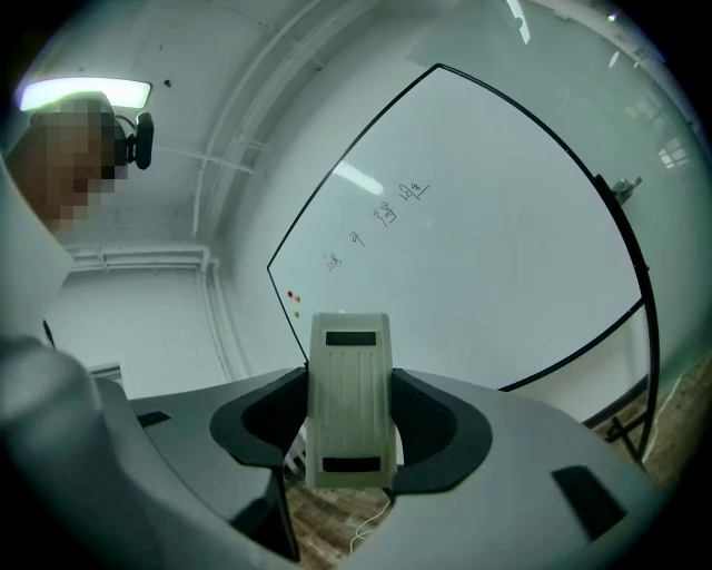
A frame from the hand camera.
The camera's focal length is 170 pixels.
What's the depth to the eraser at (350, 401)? It's roughly 9.6 cm from the lens.
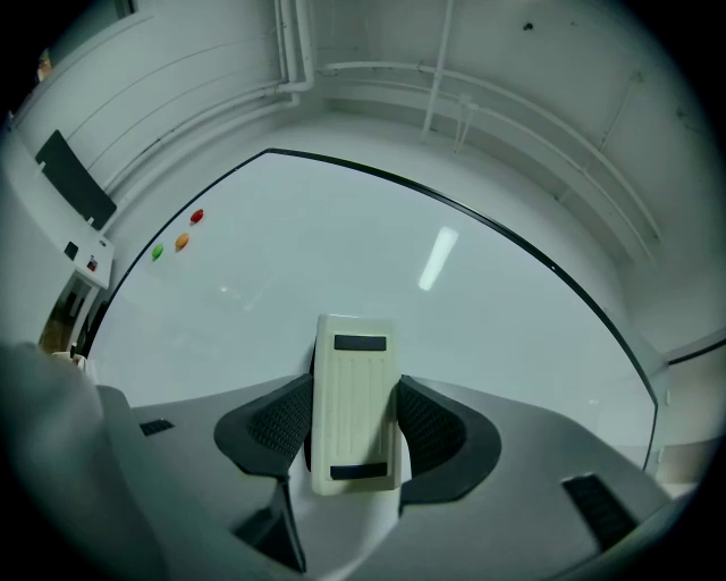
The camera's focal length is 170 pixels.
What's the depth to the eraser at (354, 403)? It's roughly 8.6 cm from the lens.
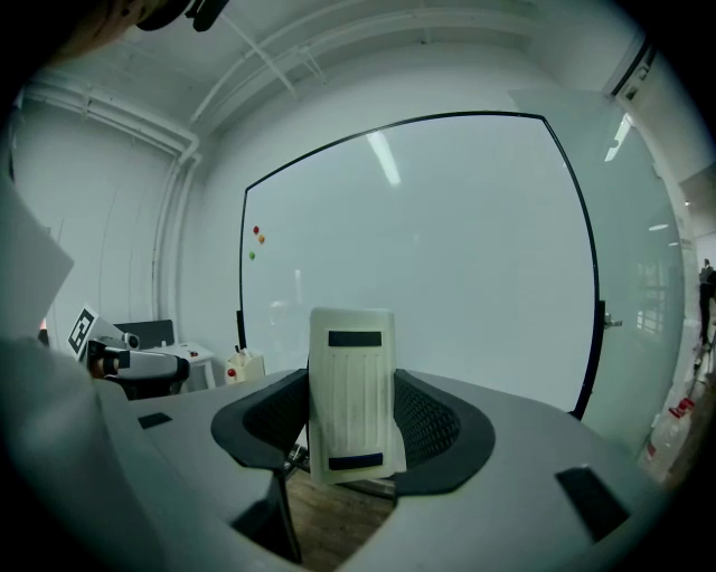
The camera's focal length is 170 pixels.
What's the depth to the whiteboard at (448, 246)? It's roughly 35.6 cm from the lens.
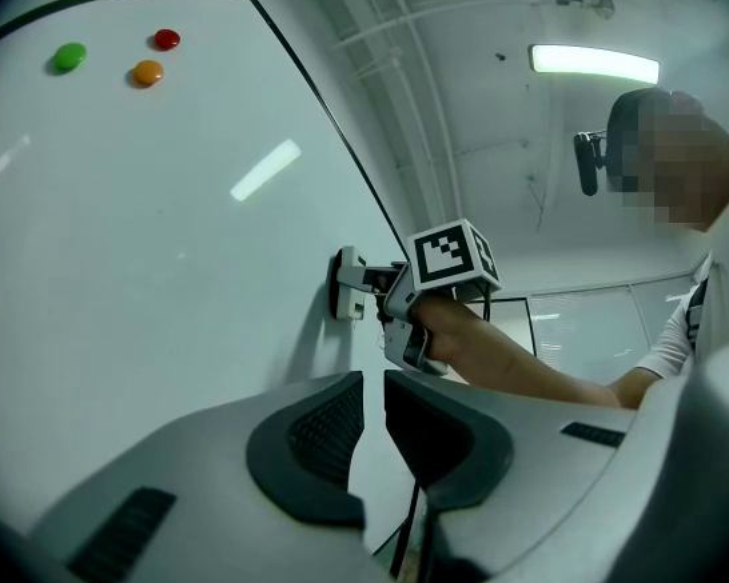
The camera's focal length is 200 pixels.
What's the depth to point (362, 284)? It's roughly 24.7 cm from the lens.
